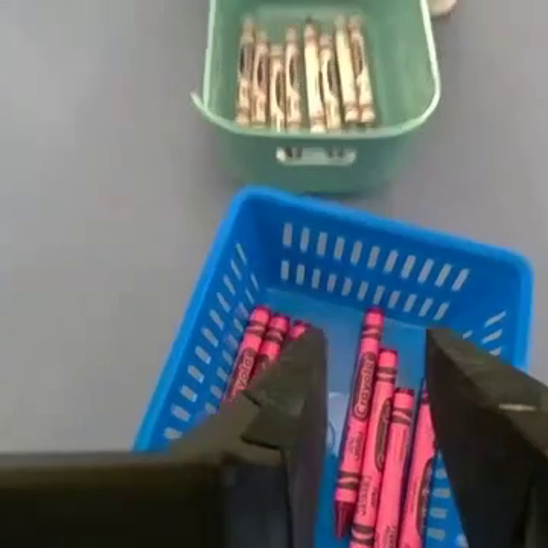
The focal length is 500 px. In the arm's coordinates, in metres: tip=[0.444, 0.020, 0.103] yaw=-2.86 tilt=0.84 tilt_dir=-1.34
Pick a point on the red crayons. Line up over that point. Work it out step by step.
Red crayons: at (373, 419)
Where the gripper would land: (338, 433)
Error right in the image ≈ 0.014 m
Error up in the image ≈ 0.005 m
Image right, in the arm's axes = (cos(yaw), sin(yaw)) = (cos(-2.86), sin(-2.86)) = (-0.961, -0.278)
Image up, in the arm's axes = (-sin(yaw), cos(yaw)) = (0.278, -0.961)
Move = error right × image right + error up × image up = 0.014 × (-0.961, -0.278) + 0.005 × (0.278, -0.961) = (-0.012, -0.009) m
Goal = tip + move = (0.444, 0.020) + (-0.012, -0.009) = (0.432, 0.011) m
Distance to move = √((-0.012)² + (-0.009)²) = 0.015 m
Lined up before moving (within 0.02 m)? 0.015 < 0.02, so yes
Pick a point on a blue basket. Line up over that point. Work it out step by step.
Blue basket: at (366, 262)
Where the gripper would land: (338, 433)
Error right in the image ≈ 0.009 m
Error up in the image ≈ 0.060 m
Image right, in the arm's axes = (cos(yaw), sin(yaw)) = (cos(-2.86), sin(-2.86)) = (-0.961, -0.278)
Image up, in the arm's axes = (-sin(yaw), cos(yaw)) = (0.278, -0.961)
Move = error right × image right + error up × image up = 0.009 × (-0.961, -0.278) + 0.060 × (0.278, -0.961) = (0.008, -0.060) m
Goal = tip + move = (0.444, 0.020) + (0.008, -0.060) = (0.452, -0.040) m
Distance to move = √(0.008² + (-0.060)²) = 0.061 m
Lined up before moving (within 0.02 m)? 0.061 ≥ 0.02, so no
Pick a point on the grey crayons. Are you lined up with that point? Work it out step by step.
Grey crayons: at (303, 69)
Where the gripper would land: (338, 433)
Error right in the image ≈ -0.019 m
Error up in the image ≈ 0.194 m
Image right, in the arm's axes = (cos(yaw), sin(yaw)) = (cos(-2.86), sin(-2.86)) = (-0.961, -0.278)
Image up, in the arm's axes = (-sin(yaw), cos(yaw)) = (0.278, -0.961)
Move = error right × image right + error up × image up = -0.019 × (-0.961, -0.278) + 0.194 × (0.278, -0.961) = (0.072, -0.181) m
Goal = tip + move = (0.444, 0.020) + (0.072, -0.181) = (0.516, -0.161) m
Distance to move = √(0.072² + (-0.181)²) = 0.195 m
Lined up (within 0.02 m)? 0.195 ≥ 0.02, so no
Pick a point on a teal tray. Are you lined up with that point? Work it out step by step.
Teal tray: at (315, 152)
Where the gripper would land: (338, 433)
Error right in the image ≈ -0.013 m
Error up in the image ≈ 0.108 m
Image right, in the arm's axes = (cos(yaw), sin(yaw)) = (cos(-2.86), sin(-2.86)) = (-0.961, -0.278)
Image up, in the arm's axes = (-sin(yaw), cos(yaw)) = (0.278, -0.961)
Move = error right × image right + error up × image up = -0.013 × (-0.961, -0.278) + 0.108 × (0.278, -0.961) = (0.043, -0.100) m
Goal = tip + move = (0.444, 0.020) + (0.043, -0.100) = (0.487, -0.080) m
Distance to move = √(0.043² + (-0.100)²) = 0.109 m
Lined up (within 0.02 m)? 0.109 ≥ 0.02, so no
